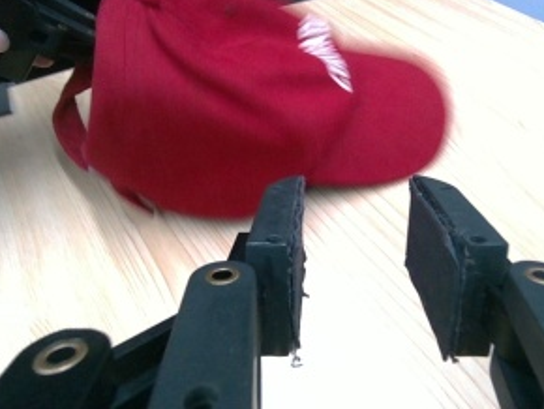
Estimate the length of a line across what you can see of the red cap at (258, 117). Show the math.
Actual span ≈ 19.8 cm
Opposite edges: (96, 48), (398, 177)
Span in pixels = √((398 − 96)² + (177 − 48)²) = 328 px
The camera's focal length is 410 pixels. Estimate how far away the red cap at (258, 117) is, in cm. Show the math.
Distance = focal length × actual span ÷ span in pixels = 410 × 19.8 ÷ 328 = 24.8 cm
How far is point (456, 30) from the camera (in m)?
0.448
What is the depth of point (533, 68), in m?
0.398
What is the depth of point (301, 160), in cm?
24.4
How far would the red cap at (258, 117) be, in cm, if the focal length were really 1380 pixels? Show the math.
Distance = focal length × actual span ÷ span in pixels = 1380 × 19.8 ÷ 328 = 83.3 cm
